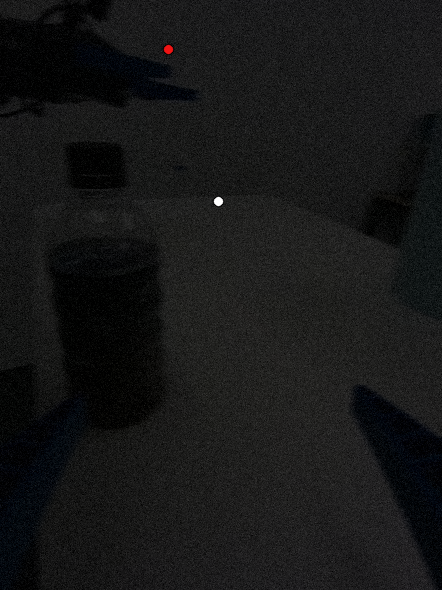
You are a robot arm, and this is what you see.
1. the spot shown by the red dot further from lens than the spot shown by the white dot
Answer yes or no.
Yes
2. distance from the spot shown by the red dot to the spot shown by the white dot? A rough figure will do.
~703 mm
